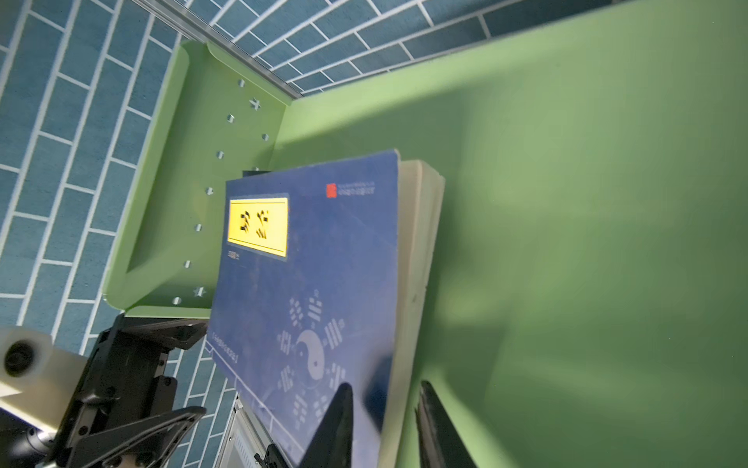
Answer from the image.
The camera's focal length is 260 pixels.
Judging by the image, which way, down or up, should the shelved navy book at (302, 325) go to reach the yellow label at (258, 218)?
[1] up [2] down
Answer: [1] up
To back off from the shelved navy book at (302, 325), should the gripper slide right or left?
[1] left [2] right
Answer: [2] right
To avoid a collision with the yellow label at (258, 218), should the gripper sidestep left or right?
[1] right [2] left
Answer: [1] right
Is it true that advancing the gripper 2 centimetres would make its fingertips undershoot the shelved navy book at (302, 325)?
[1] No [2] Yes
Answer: [2] Yes
